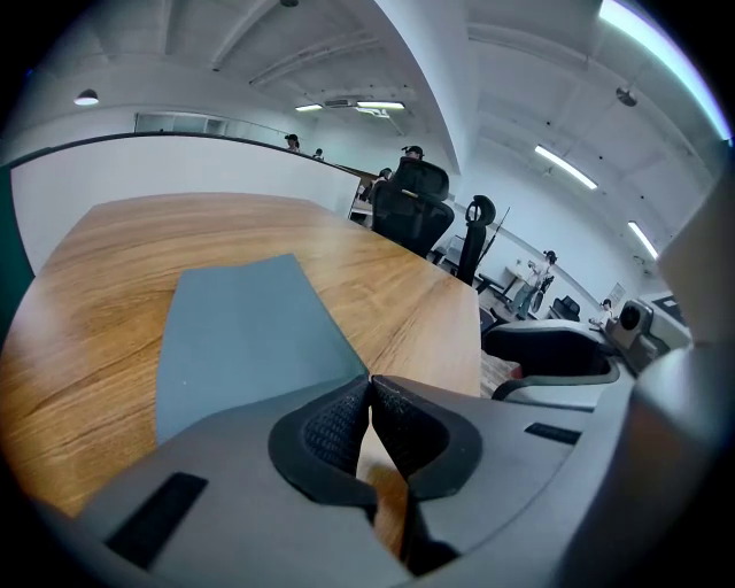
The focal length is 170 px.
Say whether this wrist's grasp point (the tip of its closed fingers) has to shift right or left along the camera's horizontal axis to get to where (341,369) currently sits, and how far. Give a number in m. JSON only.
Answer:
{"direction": "left", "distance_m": 0.032}

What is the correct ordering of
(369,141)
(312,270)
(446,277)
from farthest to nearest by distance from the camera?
(369,141), (446,277), (312,270)

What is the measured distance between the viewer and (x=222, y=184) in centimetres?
53.0

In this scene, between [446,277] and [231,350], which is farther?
[446,277]

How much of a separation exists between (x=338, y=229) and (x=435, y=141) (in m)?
4.998

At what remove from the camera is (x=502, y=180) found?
10.129ft

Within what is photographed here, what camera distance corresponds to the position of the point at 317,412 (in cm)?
6.0

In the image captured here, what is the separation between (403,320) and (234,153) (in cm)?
88.3

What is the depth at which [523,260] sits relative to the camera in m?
3.437

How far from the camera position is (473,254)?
86.0 centimetres

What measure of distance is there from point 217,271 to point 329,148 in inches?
250.01

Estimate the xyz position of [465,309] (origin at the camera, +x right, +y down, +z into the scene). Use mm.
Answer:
(254, 43, 412)

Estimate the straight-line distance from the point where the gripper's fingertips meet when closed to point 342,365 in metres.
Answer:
0.064

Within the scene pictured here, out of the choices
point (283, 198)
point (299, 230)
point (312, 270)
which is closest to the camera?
point (312, 270)

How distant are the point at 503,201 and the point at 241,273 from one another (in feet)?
16.645

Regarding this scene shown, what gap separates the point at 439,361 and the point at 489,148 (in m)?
5.314

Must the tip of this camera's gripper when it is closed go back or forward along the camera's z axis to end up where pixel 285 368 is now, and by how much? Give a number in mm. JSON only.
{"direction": "forward", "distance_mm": 34}

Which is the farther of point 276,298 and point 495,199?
point 495,199

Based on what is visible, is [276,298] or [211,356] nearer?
[211,356]

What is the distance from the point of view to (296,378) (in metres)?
0.141

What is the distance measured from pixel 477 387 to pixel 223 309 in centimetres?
33.1

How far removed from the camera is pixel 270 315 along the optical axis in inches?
6.77

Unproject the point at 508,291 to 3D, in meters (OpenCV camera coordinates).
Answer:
(3.623, -0.045, 3.751)

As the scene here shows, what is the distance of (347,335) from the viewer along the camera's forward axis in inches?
8.04

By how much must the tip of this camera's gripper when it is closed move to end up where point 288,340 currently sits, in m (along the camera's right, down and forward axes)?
(-0.084, -0.007, 0.049)

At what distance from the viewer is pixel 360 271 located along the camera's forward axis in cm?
36.3

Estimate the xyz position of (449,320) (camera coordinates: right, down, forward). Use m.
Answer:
(0.167, 0.057, 0.329)
